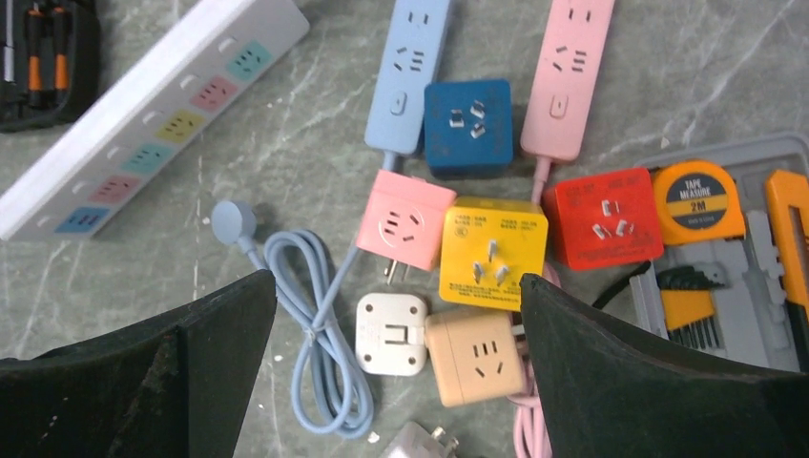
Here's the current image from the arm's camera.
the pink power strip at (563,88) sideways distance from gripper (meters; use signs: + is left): -0.118
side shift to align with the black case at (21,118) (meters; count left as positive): +0.361
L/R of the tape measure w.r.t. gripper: right
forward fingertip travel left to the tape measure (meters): 0.117
